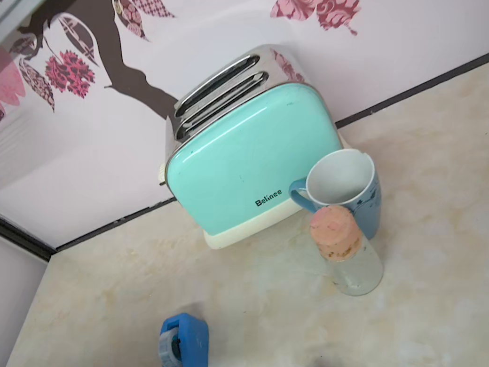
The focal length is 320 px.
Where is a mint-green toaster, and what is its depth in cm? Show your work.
Position in the image: (246, 164)
Edges: (179, 202), (318, 91)
Apparent size = √((318 − 179)² + (202 − 91)²) = 178 px
Actual size ≈ 24.0 cm
Distance = focal length × actual size / apparent size = 320 × 24.0 / 178 = 43.1 cm
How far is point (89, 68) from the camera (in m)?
0.564
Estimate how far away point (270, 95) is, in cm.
39.8
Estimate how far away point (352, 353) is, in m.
0.370
